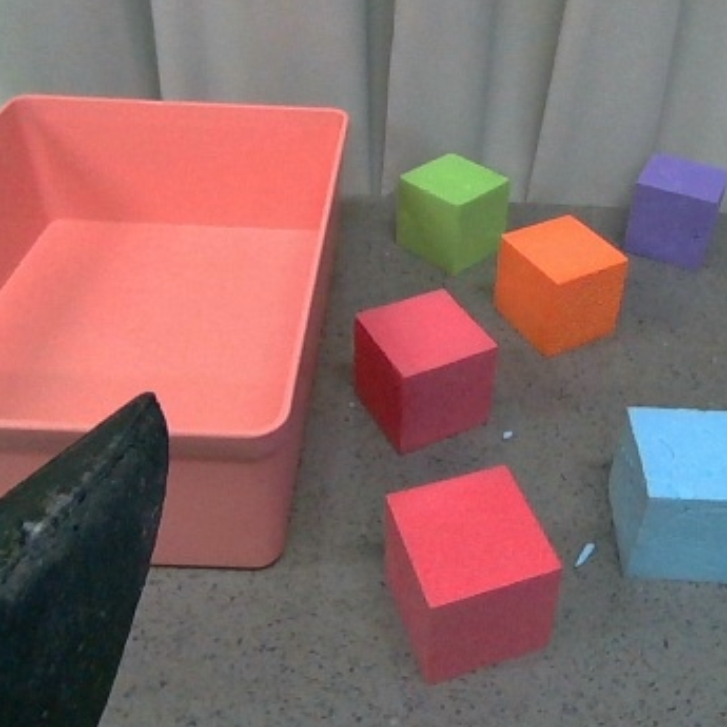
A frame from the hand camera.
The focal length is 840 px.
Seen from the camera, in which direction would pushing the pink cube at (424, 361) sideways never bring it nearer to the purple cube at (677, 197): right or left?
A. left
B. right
A.
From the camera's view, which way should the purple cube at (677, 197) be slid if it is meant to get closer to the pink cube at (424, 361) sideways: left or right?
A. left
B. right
A.
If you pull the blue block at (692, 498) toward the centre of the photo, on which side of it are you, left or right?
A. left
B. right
A.
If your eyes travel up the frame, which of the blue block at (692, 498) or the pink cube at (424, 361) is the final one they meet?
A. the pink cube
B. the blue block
A.
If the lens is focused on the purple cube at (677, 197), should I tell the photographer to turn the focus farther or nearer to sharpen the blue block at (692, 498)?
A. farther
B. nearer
B.
